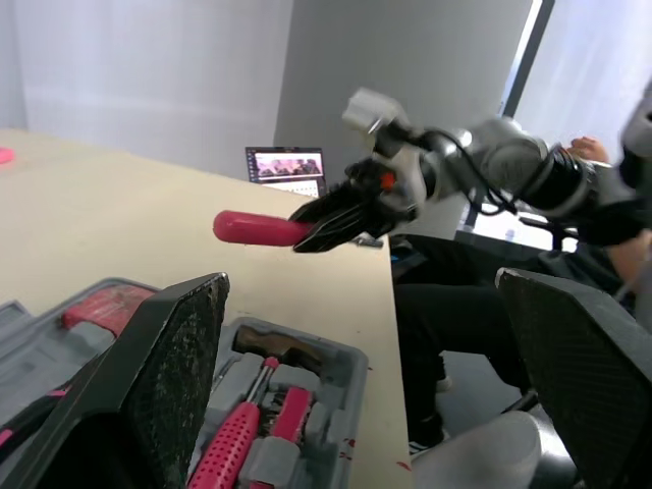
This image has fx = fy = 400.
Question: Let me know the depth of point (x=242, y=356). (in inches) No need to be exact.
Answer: 12 inches

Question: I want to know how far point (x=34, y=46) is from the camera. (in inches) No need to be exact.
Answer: 33 inches

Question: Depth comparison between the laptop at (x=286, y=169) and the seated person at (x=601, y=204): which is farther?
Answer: the laptop

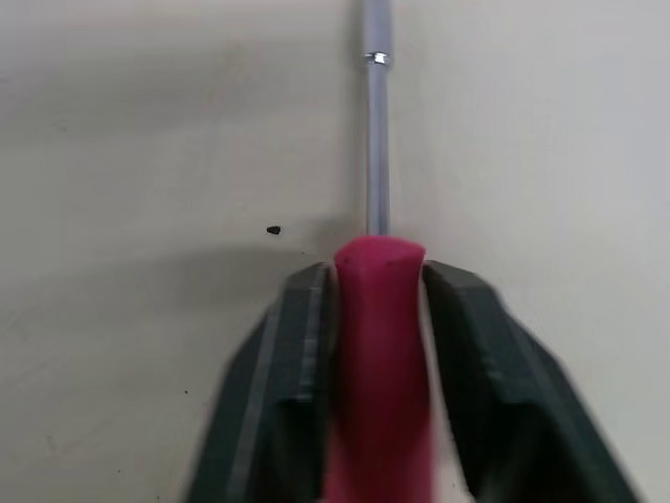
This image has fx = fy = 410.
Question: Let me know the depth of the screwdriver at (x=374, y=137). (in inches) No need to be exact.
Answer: 5 inches

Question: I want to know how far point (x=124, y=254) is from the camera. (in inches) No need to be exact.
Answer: 4 inches

